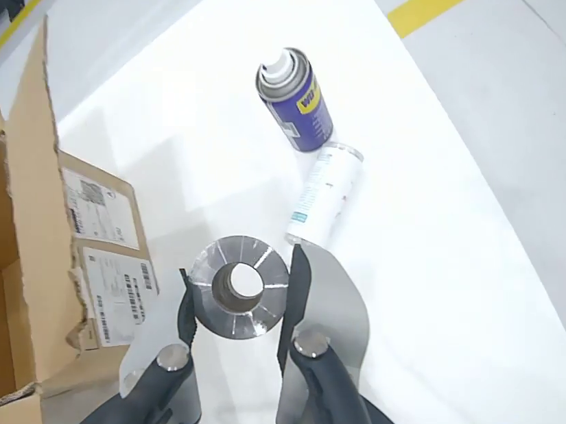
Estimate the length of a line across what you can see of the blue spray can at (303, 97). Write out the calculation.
Physical size: about 4.4 cm
Edges: (273, 117), (320, 87)
Size in the image = sqrt((320 - 273)^2 + (117 - 87)^2) = 56 px
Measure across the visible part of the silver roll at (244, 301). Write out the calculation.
Physical size: about 3.7 cm
Edges: (230, 236), (252, 337)
Size in the image = sqrt((252 - 230)^2 + (337 - 236)^2) = 103 px
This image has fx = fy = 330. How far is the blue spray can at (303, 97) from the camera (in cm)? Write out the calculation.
Depth = focal length * physical size / size in the image = 330 * 4.4 / 56 = 25.9 cm
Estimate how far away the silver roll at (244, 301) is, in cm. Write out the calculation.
Depth = focal length * physical size / size in the image = 330 * 3.7 / 103 = 11.9 cm
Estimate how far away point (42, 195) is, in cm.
23.2
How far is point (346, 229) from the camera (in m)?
0.311
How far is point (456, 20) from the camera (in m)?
0.840
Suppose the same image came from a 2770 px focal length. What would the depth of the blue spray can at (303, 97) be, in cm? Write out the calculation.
Depth = focal length * physical size / size in the image = 2770 * 4.4 / 56 = 217.6 cm
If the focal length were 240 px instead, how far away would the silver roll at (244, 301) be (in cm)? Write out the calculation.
Depth = focal length * physical size / size in the image = 240 * 3.7 / 103 = 8.6 cm
